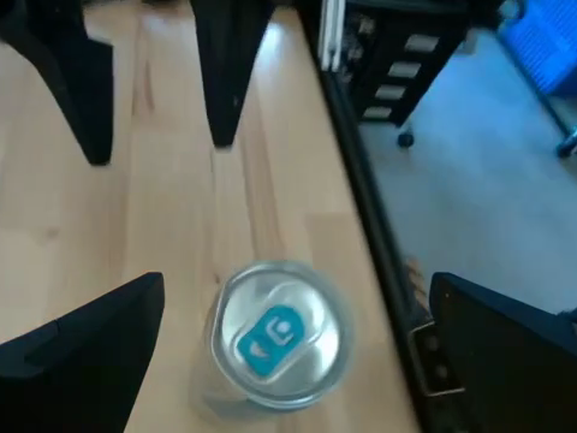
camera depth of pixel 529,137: 1.835 m
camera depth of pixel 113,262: 0.264 m
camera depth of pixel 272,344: 0.128 m
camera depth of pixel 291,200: 0.331 m
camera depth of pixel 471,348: 0.090 m
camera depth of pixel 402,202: 1.435 m
